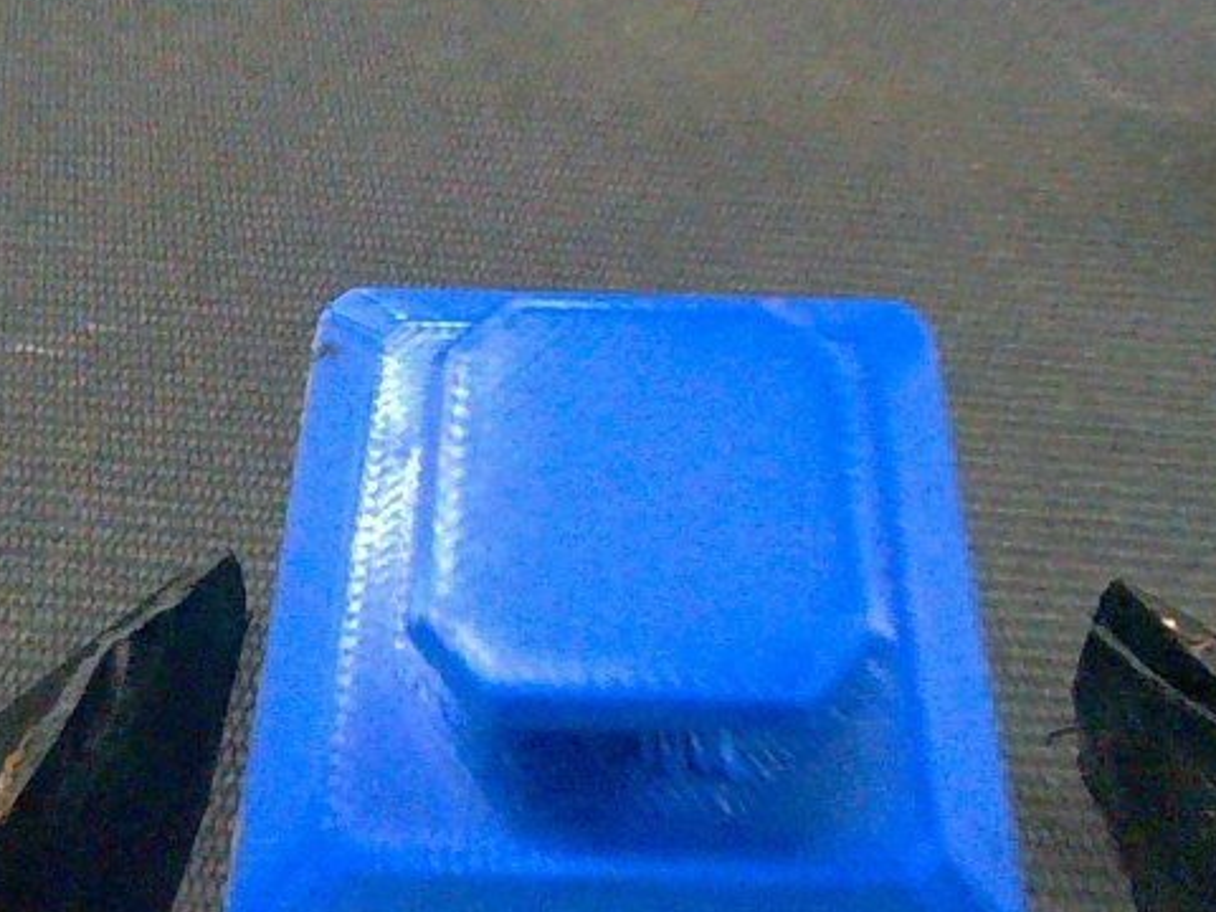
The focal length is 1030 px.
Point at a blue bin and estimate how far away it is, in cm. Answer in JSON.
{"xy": [672, 751], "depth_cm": 6.2}
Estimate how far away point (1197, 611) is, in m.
0.128
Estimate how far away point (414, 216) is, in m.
0.162
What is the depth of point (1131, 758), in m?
0.091
